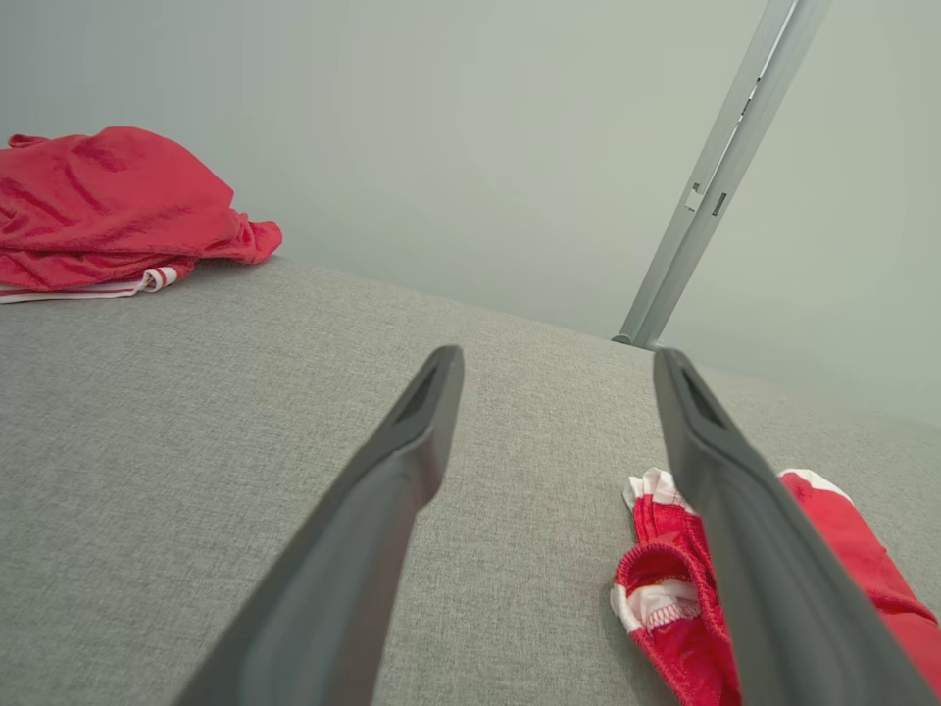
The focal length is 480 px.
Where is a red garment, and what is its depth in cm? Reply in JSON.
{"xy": [95, 214], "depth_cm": 29.7}
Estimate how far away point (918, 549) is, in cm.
33.1
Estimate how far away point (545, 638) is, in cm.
20.3
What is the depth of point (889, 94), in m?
0.638
